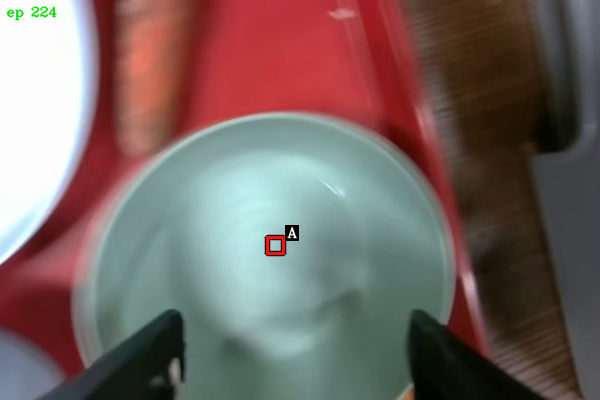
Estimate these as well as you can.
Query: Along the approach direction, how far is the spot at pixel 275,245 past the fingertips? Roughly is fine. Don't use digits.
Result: six centimetres
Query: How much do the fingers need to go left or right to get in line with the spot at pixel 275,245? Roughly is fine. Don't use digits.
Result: left by one centimetre
